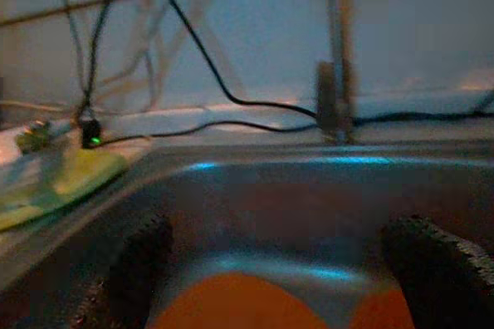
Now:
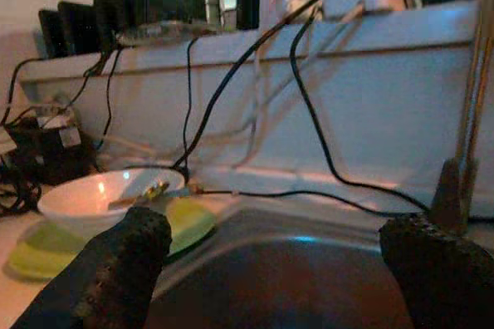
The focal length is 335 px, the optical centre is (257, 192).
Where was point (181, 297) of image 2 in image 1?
[94, 236]
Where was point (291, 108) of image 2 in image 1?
[181, 39]
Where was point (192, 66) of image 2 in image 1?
[71, 8]
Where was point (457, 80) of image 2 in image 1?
out of view
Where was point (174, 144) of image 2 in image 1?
[78, 99]
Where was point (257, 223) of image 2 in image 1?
[168, 160]
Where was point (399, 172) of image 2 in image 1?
[293, 88]
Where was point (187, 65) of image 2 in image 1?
[65, 6]
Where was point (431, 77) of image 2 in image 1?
out of view
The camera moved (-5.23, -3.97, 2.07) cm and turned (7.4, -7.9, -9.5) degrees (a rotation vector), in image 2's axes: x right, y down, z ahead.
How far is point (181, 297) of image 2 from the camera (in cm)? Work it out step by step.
In image 1: (94, 236)
Lens distortion: small
Without the rotation = (94, 236) rotated by (-7.4, 7.9, 9.5) degrees = (137, 254)
Shift in x = 137 - 181 = -44 px
Pixels from centre = 137 - 257 = -120 px
Depth = (focal length * move right - pixels from centre * move ahead) / shift = (335 * (-5.23) - (-120) * 2.07) / (-44) = (-1752.05 - (-248.4)) / (-44) = -1503.65 / (-44) = 34.2 cm
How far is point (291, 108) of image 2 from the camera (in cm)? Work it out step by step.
In image 1: (181, 39)
Lens distortion: small
Without the rotation = (181, 39) rotated by (-7.4, 7.9, 9.5) degrees = (252, 85)
Shift in x = 252 - 291 = -39 px
Pixels from centre = 252 - 257 = -5 px
Depth = (focal length * move right - pixels from centre * move ahead) / shift = (335 * (-5.23) - (-5) * 2.07) / (-39) = (-1752.05 - (-10.35)) / (-39) = -1741.7 / (-39) = 44.7 cm
